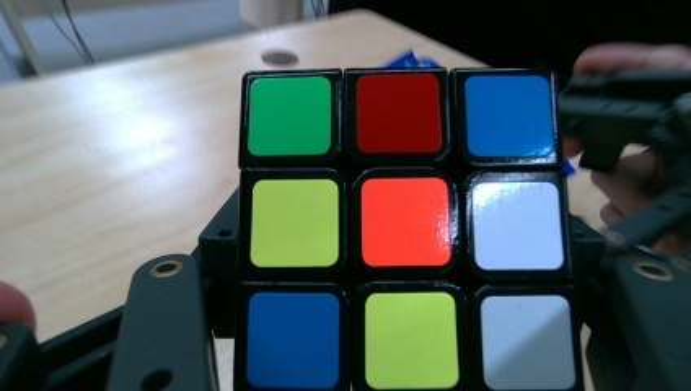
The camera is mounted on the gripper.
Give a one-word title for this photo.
Gripped
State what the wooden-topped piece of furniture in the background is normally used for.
It is used for holding things and working on.
Does pixel [624, 116] or the glossy puzzle cube at [403, 227] sit farther from the camera?
pixel [624, 116]
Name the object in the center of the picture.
a puzzle cube
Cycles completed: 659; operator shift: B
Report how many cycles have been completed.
659 cycles
